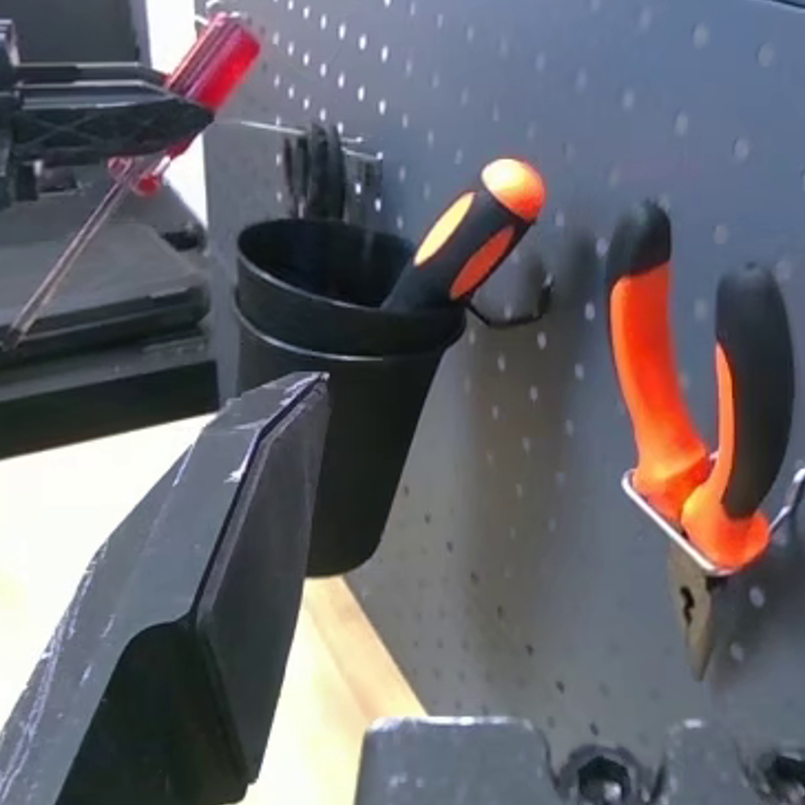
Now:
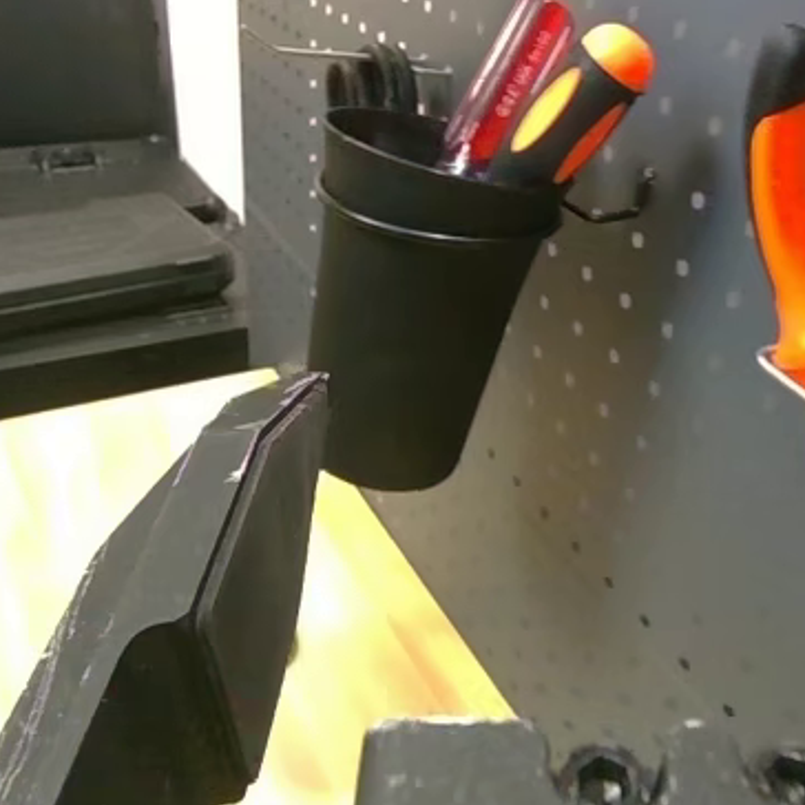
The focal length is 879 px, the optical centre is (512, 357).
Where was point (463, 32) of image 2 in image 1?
[391, 123]
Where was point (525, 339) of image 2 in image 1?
[452, 418]
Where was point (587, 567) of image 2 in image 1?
[511, 632]
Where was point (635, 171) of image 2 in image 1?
[538, 277]
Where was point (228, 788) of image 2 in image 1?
on the gripper
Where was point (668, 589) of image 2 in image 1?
[579, 661]
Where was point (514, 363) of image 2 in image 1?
[444, 436]
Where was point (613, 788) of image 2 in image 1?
on the gripper
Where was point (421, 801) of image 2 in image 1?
on the gripper
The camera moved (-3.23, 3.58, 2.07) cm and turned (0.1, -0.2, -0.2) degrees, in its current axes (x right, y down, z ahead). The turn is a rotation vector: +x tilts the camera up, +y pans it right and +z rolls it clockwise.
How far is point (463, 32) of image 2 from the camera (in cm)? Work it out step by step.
In image 1: (391, 123)
Lens distortion: small
Corrected for the turn = (391, 123) rotated by (-0.1, 0.2, 0.2) degrees = (395, 124)
Disparity in y = 124 - 32 = 92 px
Pixels from centre = 124 - 357 = -233 px
Depth = (focal length · move down - pixels from centre · move ahead) / disparity = (879 · 3.58 - (-233) · 2.07) / 92 = (3146.82 - (-482.31)) / 92 = 3629.13 / 92 = 39.4 cm
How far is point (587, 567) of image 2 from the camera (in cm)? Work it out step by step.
In image 1: (511, 632)
Lens distortion: small
Corrected for the turn = (511, 632) rotated by (-0.1, 0.2, 0.2) degrees = (513, 634)
Disparity in x = 513 - 587 = -74 px
Pixels from centre = 513 - 512 = 1 px
Depth = (focal length · move right - pixels from centre · move ahead) / disparity = (879 · (-3.23) - 1 · 2.07) / (-74) = (-2839.17 - 2.07) / (-74) = -2841.24 / (-74) = 38.4 cm
